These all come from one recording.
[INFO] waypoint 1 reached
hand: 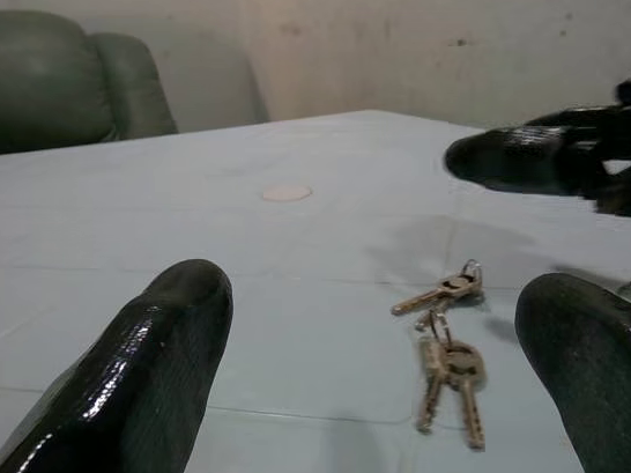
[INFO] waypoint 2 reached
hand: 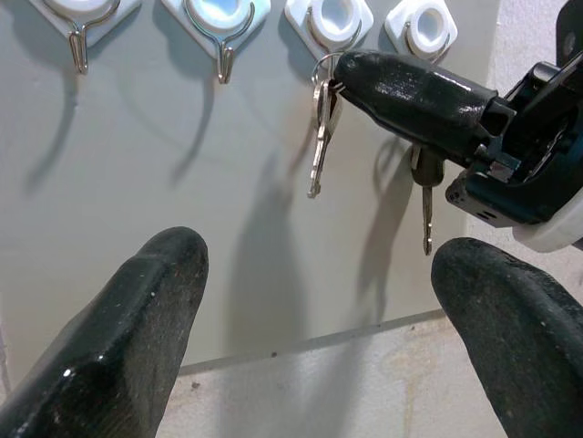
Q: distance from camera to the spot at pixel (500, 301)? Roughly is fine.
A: Approximately 7 centimeters.
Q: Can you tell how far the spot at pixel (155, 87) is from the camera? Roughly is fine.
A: I'd estimate 18 centimeters.
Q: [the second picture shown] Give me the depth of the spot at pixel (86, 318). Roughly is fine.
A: 6 centimeters.
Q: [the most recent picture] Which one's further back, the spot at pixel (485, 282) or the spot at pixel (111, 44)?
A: My answer is the spot at pixel (111, 44).
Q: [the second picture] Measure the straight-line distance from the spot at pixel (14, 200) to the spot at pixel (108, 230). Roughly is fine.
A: Approximately 4 centimeters.
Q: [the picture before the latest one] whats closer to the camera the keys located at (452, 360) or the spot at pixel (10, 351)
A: The keys located at (452, 360) are in front.
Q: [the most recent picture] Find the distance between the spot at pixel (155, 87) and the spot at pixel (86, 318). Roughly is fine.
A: Somewhere around 15 centimeters.
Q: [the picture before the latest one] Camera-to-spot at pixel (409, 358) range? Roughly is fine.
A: About 21 centimeters from the camera.
